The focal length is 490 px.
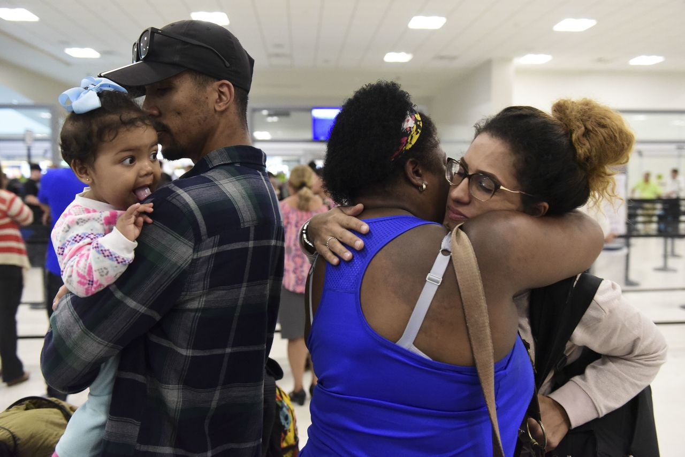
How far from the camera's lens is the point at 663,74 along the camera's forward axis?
13117 mm

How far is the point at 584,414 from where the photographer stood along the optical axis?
1.19 m

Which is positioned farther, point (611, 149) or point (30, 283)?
point (30, 283)

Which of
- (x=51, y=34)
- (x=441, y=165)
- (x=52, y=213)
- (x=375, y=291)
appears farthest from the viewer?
(x=51, y=34)

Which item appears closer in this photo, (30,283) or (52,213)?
(52,213)

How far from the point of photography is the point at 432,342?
0.89 meters

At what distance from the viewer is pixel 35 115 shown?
1301cm

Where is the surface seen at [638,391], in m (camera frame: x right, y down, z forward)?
(0.73, 0.40, 1.19)

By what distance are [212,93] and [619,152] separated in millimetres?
938

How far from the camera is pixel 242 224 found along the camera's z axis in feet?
3.51

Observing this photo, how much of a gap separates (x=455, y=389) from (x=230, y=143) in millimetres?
795

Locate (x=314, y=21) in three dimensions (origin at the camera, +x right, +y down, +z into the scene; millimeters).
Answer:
(-486, -3649, 8578)

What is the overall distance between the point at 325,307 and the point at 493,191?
1.44 ft

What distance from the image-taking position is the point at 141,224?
0.97 m

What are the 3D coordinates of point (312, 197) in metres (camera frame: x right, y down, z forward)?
(-0.25, -0.26, 4.05)

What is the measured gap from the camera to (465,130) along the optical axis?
13.0 meters

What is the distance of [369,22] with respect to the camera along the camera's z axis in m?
8.63

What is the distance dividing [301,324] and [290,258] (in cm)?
54

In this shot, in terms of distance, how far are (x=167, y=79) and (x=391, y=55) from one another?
10.5m

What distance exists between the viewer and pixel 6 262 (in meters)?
3.83

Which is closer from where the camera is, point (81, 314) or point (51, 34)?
point (81, 314)

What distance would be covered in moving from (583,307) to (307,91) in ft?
46.9

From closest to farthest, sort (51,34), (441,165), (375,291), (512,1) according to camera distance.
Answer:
(375,291) → (441,165) → (512,1) → (51,34)
